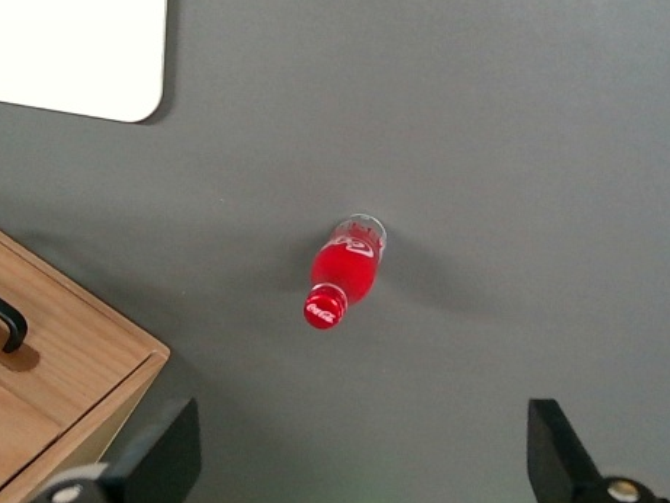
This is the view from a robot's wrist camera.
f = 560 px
Depth reading at the spot at (507,262)?
=> 21.8 inches
Who's farther from the camera here, the spot at (295,493) or the spot at (654,192)?
=> the spot at (295,493)
For this image, determine the depth of the spot at (2,21).
=> 22.4 inches
